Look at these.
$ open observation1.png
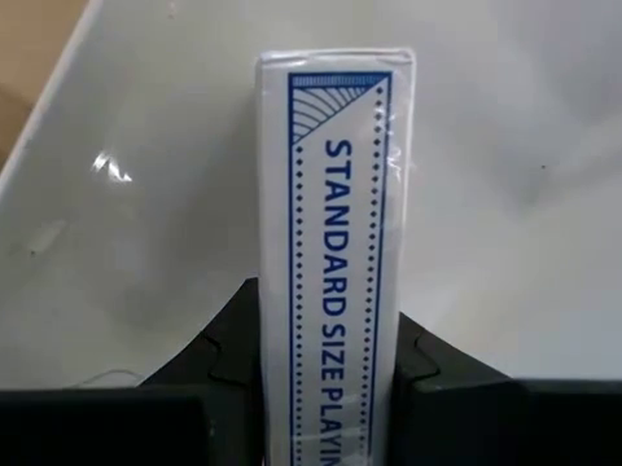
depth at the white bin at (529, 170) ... 14 cm
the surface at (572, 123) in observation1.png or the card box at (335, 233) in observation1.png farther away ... the surface at (572, 123) in observation1.png
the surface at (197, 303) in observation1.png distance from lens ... 13 cm
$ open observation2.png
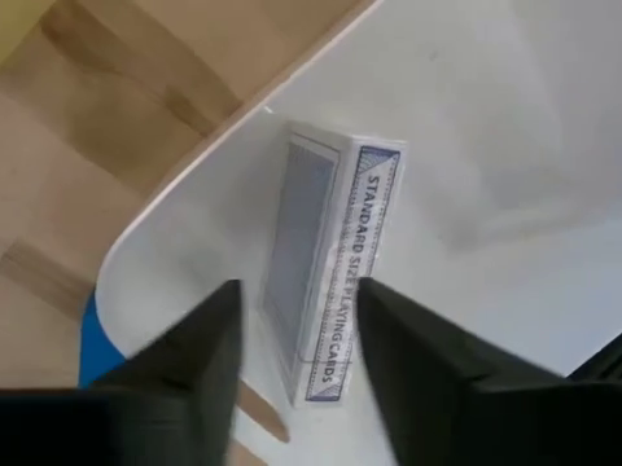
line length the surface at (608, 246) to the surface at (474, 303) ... 8 cm
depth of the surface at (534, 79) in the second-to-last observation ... 13 cm
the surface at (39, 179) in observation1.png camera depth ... 11 cm
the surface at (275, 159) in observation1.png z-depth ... 6 cm
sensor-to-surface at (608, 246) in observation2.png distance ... 25 cm
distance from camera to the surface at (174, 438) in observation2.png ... 5 cm
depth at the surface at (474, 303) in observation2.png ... 24 cm
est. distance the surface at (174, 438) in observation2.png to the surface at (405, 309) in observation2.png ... 5 cm
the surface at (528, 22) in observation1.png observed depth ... 12 cm
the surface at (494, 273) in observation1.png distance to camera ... 15 cm
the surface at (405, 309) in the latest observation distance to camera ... 9 cm
